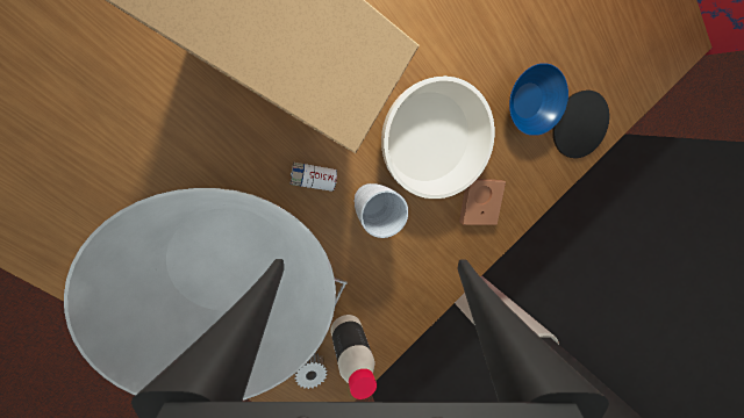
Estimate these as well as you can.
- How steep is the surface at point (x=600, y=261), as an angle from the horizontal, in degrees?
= 90
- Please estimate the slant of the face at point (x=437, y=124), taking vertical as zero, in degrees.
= 90
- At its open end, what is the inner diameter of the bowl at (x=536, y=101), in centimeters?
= 8.5
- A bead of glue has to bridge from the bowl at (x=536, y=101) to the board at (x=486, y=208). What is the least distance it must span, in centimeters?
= 6.7
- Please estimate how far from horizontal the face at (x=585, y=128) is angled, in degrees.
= 0
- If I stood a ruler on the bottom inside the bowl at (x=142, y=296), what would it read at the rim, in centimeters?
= 9.8
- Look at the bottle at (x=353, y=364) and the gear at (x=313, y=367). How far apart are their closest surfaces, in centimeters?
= 3.0
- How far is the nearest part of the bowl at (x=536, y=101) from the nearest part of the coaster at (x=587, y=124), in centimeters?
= 2.1
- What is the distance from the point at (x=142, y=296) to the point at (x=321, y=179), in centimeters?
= 22.6
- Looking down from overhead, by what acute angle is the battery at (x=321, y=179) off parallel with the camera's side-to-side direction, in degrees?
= 13
